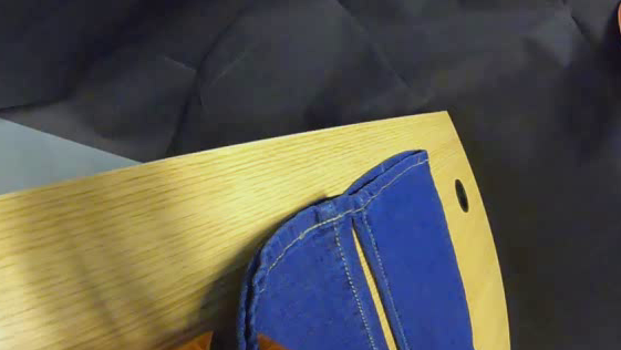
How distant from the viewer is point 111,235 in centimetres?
13.4

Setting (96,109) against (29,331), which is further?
(96,109)

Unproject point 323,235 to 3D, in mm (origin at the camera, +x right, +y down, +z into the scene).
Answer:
(9, 43, 223)

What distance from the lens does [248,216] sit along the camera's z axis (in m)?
0.197

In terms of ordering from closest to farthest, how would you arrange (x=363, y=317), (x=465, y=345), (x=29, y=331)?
1. (x=29, y=331)
2. (x=363, y=317)
3. (x=465, y=345)

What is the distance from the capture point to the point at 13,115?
672mm

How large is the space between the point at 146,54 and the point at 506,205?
80.8 cm

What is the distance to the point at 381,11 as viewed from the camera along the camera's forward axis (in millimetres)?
595

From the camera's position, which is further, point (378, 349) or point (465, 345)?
point (465, 345)

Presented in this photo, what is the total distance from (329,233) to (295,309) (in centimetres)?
6.3

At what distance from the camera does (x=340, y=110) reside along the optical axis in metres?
0.727

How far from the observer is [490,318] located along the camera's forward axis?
0.533 m

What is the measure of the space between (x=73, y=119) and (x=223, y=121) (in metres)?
0.410

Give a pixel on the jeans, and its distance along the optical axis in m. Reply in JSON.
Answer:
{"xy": [352, 296], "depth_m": 0.225}

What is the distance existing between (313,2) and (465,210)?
0.488 m

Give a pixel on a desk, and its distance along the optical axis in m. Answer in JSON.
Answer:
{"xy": [462, 195], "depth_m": 0.557}

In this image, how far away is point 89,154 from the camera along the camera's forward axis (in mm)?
838

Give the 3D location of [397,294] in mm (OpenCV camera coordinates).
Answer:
(77, 110, 276)

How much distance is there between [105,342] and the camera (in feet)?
0.362
